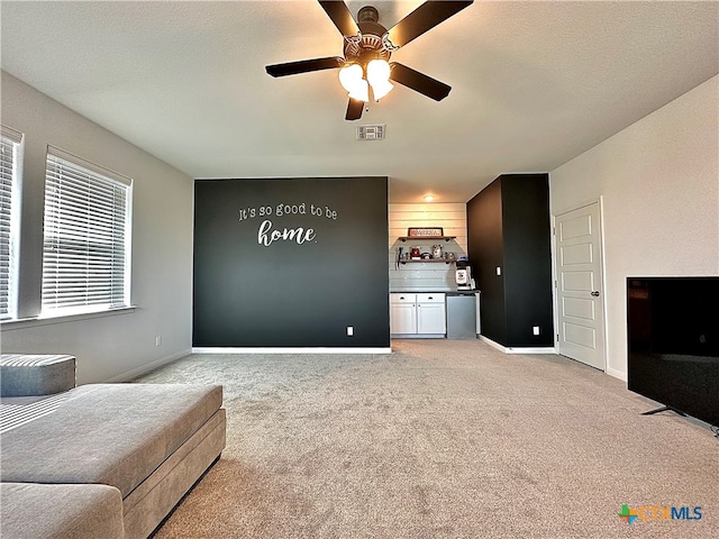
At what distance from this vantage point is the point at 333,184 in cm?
530

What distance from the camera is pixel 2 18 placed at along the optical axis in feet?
6.61

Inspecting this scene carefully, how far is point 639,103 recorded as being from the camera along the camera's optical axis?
3057mm

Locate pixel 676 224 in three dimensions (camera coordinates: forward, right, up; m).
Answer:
(2.98, 2.75, 0.39)

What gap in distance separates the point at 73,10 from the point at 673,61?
154 inches

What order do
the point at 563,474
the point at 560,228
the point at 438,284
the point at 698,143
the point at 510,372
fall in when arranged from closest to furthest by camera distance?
the point at 563,474
the point at 698,143
the point at 510,372
the point at 560,228
the point at 438,284

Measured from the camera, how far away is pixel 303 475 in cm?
193

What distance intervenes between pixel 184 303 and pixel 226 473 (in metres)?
3.68

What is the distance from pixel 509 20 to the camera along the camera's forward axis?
2059mm

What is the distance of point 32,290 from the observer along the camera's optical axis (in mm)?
2795

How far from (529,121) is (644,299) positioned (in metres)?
1.92

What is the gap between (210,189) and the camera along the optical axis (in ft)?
17.6

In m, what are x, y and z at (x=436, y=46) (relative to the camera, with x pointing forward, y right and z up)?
(2.29, 0.51, 1.49)

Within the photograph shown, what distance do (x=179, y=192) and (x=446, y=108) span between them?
3.88m

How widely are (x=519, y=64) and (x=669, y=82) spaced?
1.32 m

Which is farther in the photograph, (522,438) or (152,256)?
(152,256)

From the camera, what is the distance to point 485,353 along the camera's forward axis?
5172 mm

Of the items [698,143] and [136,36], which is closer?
[136,36]

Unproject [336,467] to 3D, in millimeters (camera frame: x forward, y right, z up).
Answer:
(2002, -134, -1153)

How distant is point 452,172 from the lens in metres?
5.10

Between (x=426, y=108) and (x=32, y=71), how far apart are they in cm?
307

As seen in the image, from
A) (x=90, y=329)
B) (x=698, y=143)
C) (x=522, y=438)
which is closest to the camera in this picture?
(x=522, y=438)

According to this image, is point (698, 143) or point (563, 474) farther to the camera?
point (698, 143)
